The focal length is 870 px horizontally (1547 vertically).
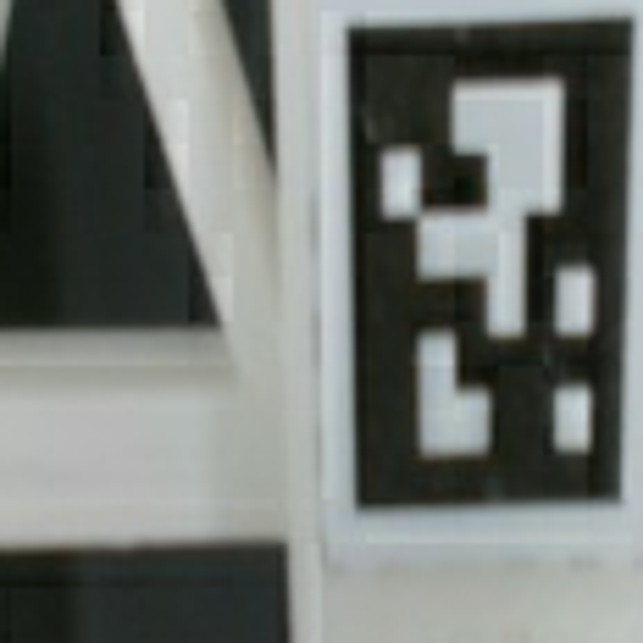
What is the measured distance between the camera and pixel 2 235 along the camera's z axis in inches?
7.70

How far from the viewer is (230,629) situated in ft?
0.667

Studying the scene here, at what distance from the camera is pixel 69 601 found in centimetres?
20.5

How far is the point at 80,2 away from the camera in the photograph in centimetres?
19.0

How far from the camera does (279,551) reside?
20.1 centimetres

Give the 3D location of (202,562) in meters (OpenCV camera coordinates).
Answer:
(-0.027, 0.031, 0.202)

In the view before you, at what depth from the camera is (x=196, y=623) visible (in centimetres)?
20.4

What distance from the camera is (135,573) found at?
0.667 ft

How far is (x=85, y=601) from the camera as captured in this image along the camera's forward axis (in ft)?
0.671

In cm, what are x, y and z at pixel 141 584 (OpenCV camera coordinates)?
(-4.1, 3.4, 20.3)

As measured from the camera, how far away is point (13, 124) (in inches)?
7.61
